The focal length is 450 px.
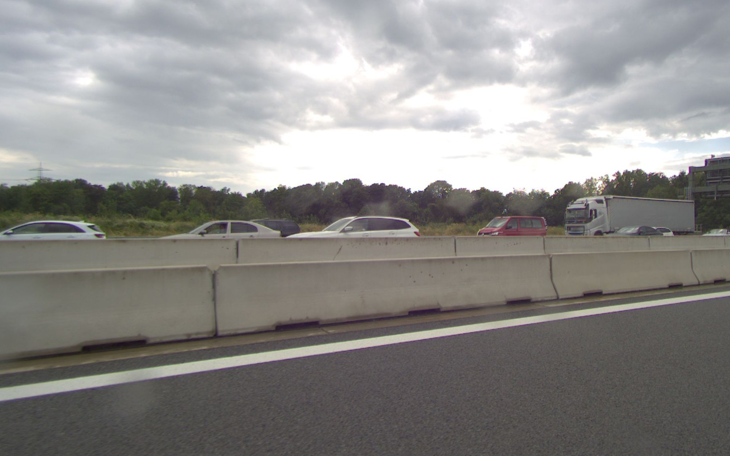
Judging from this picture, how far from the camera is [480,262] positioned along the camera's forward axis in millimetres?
7580

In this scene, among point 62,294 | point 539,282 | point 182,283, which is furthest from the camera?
point 539,282

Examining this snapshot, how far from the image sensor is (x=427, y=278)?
707cm

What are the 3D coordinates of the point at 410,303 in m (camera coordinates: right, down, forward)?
(0.70, 1.10, 6.81)

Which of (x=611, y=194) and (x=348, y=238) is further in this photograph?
(x=611, y=194)

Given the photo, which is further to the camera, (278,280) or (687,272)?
(687,272)

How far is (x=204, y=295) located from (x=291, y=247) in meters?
5.02

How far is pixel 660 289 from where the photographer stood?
28.7ft

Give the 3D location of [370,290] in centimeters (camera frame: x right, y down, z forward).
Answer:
(9, 89, 659)

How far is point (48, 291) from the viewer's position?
491 cm

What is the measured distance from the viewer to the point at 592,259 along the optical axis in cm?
891

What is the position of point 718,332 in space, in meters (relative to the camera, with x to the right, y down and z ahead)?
(4.71, 1.34, 5.67)

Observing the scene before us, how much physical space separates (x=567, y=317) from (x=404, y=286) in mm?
2521

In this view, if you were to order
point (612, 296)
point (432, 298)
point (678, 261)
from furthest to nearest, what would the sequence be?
point (678, 261), point (612, 296), point (432, 298)

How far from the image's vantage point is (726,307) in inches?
278

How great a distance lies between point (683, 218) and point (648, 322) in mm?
45418

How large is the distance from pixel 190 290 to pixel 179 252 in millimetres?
4411

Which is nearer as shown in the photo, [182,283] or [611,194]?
[182,283]

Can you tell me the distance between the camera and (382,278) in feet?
22.0

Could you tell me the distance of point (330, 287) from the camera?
631 centimetres

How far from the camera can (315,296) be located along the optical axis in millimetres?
6197

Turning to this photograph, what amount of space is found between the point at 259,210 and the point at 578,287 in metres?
59.2

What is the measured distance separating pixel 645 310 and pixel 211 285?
6.57 metres
